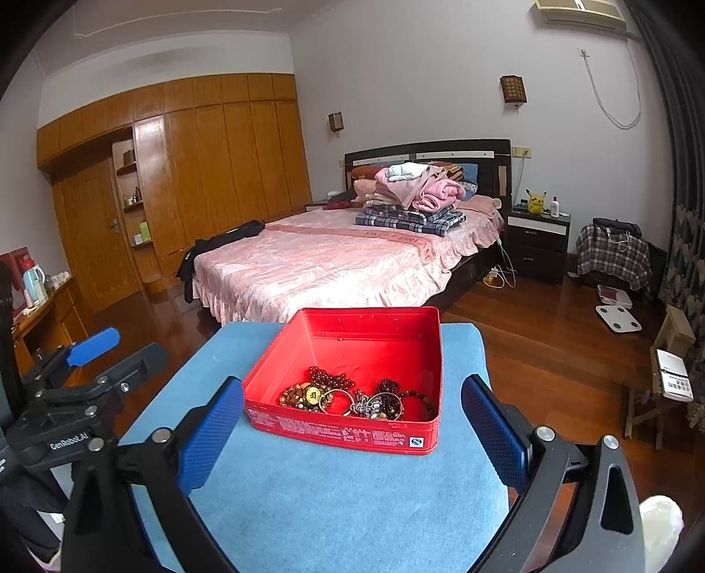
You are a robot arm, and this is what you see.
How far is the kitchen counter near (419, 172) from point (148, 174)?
I can't answer that: there isn't a kitchen counter in the photo.
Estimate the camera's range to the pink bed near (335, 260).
105.7 centimeters.
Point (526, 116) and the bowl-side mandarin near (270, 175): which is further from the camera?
I can't see the bowl-side mandarin here.
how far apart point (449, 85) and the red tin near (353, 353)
Roughly 252.6 centimeters in a straight line.
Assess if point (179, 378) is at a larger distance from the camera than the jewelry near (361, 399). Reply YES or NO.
YES
